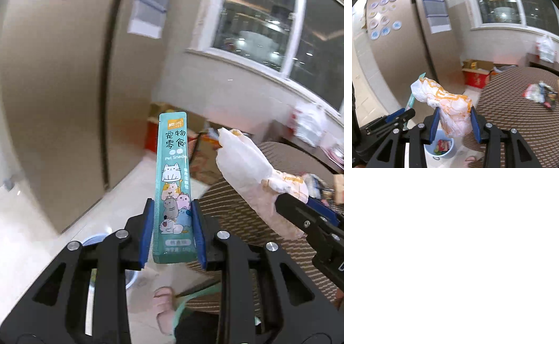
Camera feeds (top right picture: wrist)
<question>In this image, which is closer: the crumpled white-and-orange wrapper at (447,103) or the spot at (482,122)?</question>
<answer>the spot at (482,122)</answer>
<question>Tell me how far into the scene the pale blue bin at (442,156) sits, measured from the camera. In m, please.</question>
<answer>0.425 meters</answer>
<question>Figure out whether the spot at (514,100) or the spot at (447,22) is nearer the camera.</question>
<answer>the spot at (514,100)</answer>
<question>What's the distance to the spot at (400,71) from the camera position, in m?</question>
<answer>0.559 meters</answer>
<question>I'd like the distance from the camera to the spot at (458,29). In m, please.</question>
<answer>1.240 meters</answer>
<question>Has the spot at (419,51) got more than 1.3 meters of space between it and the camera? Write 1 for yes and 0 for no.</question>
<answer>0</answer>
